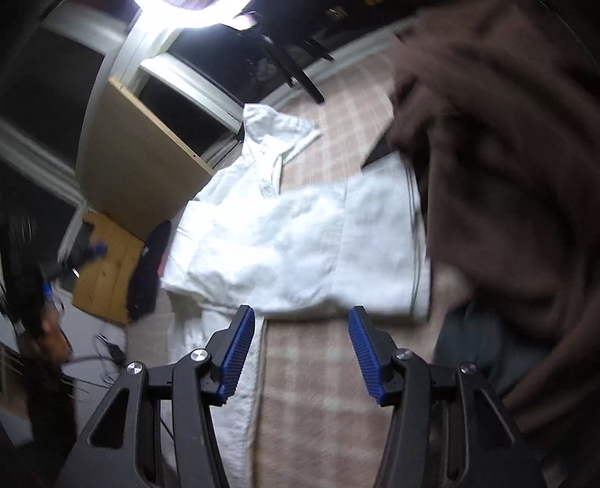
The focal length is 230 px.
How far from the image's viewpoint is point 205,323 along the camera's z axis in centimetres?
27.7

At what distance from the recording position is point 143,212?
0.639 meters

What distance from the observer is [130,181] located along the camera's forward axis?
0.526 m

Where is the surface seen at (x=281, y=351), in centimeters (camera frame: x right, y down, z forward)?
(-1.7, 9.5, 20.2)

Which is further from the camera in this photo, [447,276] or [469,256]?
[447,276]

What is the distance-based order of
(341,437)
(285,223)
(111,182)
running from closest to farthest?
(341,437) → (285,223) → (111,182)

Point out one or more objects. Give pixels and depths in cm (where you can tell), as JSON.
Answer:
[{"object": "light wooden board", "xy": [139, 165], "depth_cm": 48.1}, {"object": "brown garment", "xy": [506, 180]}, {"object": "white shirt", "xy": [285, 233], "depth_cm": 24.7}]

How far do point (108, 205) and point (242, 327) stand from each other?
0.881m

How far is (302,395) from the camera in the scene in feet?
0.554

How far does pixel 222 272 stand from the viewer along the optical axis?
0.285m

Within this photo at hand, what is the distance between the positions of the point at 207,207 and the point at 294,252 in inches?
9.13

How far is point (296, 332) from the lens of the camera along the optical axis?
7.91 inches

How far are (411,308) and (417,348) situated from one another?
0.029 metres

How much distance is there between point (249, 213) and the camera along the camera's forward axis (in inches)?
12.15

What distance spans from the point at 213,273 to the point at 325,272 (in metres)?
0.170

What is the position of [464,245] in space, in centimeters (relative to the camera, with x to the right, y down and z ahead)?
(8.3, -0.2, 9.5)

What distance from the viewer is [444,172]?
10.3 cm
